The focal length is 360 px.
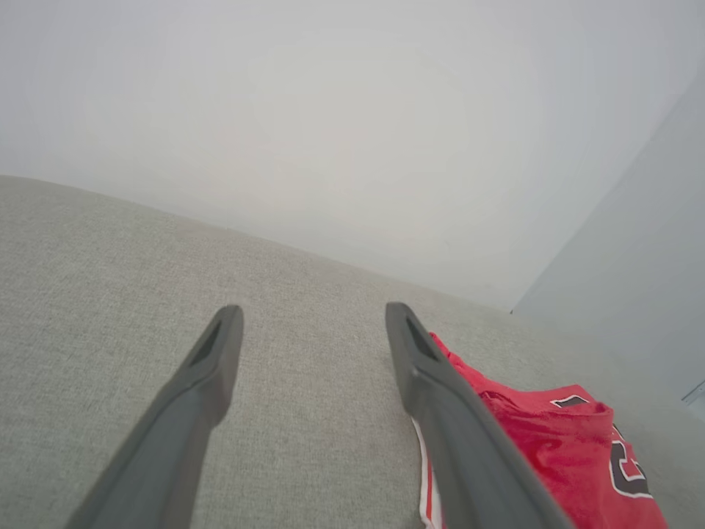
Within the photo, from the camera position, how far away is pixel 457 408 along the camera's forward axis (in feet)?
0.227

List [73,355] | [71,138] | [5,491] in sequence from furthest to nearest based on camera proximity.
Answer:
[71,138]
[73,355]
[5,491]

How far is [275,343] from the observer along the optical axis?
276mm

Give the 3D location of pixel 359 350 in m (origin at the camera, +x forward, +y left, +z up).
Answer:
(0.302, -0.005, -0.071)

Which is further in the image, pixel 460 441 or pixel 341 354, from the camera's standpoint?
pixel 341 354

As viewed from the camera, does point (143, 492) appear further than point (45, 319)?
No

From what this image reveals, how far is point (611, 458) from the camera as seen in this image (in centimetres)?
26.2

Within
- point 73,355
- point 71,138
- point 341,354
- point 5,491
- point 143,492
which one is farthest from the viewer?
point 71,138

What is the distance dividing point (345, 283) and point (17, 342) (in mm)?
267

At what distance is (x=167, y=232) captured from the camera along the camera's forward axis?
13.52 inches

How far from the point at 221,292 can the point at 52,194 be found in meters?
0.218

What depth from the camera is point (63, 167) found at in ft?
1.619

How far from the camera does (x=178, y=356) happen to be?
0.236 meters

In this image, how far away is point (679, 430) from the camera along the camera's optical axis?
40.1 cm

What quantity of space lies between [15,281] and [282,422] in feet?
0.713

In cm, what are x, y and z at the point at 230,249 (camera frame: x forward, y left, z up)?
(35.7, 12.3, 1.5)

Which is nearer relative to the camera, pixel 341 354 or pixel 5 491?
pixel 5 491

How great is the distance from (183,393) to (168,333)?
8.00 inches

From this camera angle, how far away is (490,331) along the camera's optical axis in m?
0.402

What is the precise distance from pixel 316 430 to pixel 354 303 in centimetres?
13.8

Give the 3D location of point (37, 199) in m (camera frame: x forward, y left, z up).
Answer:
(0.318, 0.308, 0.063)

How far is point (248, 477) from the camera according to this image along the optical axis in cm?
19.7

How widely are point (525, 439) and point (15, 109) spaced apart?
69.4 cm
